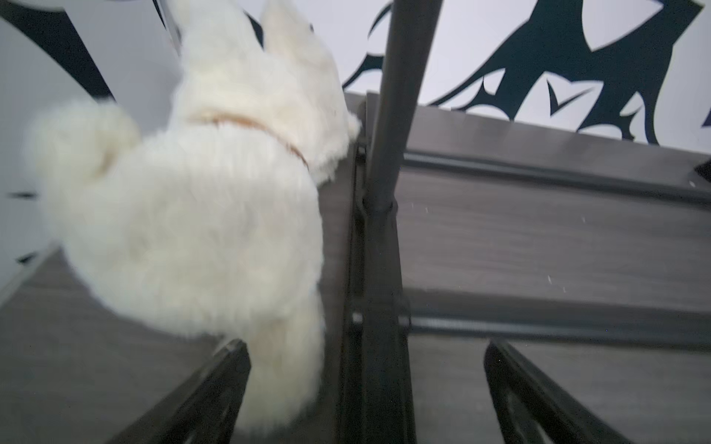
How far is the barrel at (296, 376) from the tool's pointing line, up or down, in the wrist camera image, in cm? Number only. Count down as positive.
barrel not found
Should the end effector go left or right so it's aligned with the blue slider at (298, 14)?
blue slider not found
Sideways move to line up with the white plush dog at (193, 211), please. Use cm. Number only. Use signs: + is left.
6.8
